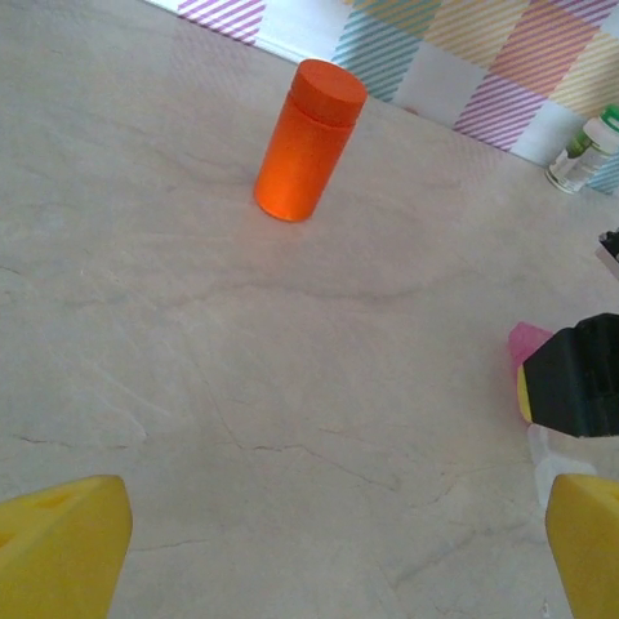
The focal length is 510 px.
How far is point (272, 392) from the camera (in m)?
0.30
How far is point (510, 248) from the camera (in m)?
0.51
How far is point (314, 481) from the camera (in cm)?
27.4
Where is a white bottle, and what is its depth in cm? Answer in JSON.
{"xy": [601, 136], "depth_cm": 60.4}
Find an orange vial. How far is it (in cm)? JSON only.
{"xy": [325, 97], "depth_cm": 32.6}
